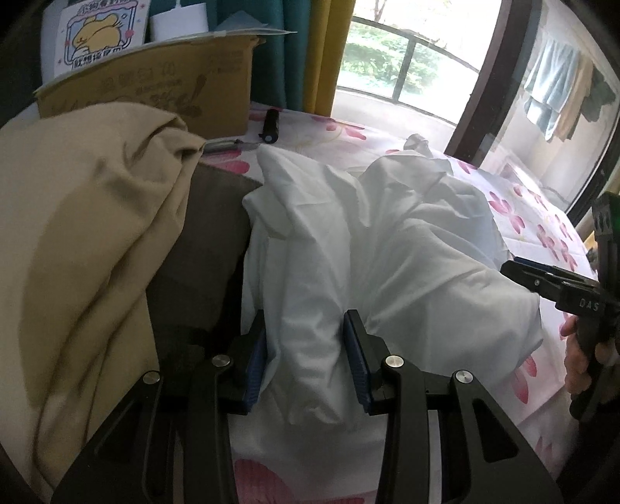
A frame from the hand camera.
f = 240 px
What is the distance between the camera and the surface at (305, 127) (cm)?
Answer: 31.9 cm.
Which is farther away in this picture, the surface at (396, 161) or the surface at (261, 108)?
Answer: The surface at (261, 108).
Which one is closer to the lens, the surface at (428, 83) or the surface at (449, 263), in this image?
Answer: The surface at (449, 263).
Distance between the surface at (128, 227) and the surface at (396, 161) please
Use cm.
Answer: 19.1 cm.
